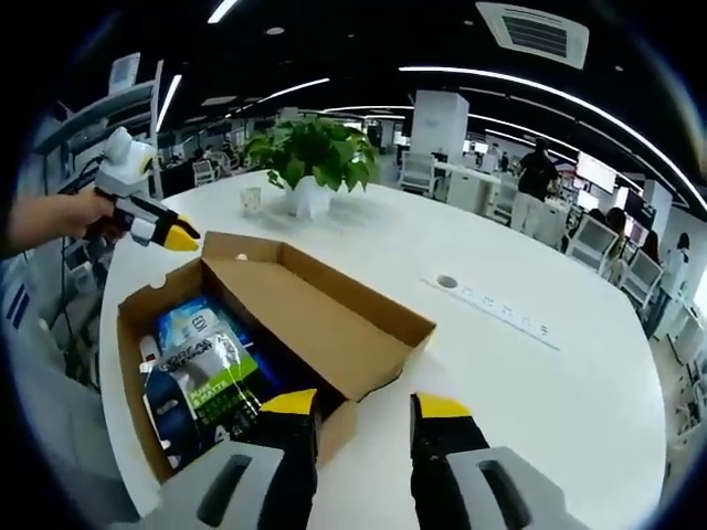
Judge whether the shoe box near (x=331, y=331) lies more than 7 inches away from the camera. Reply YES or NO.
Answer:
YES
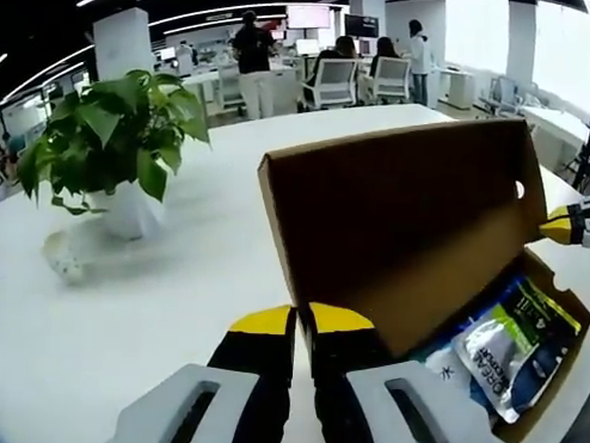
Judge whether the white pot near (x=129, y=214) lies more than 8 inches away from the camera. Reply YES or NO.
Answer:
YES
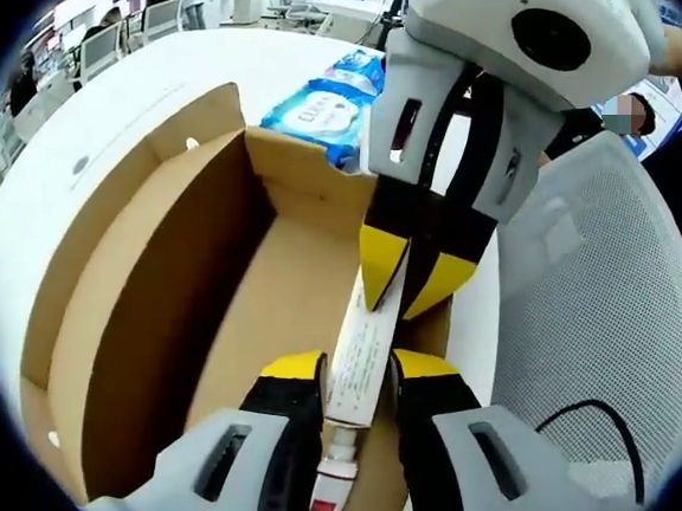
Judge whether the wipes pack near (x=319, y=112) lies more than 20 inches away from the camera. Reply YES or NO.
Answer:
NO
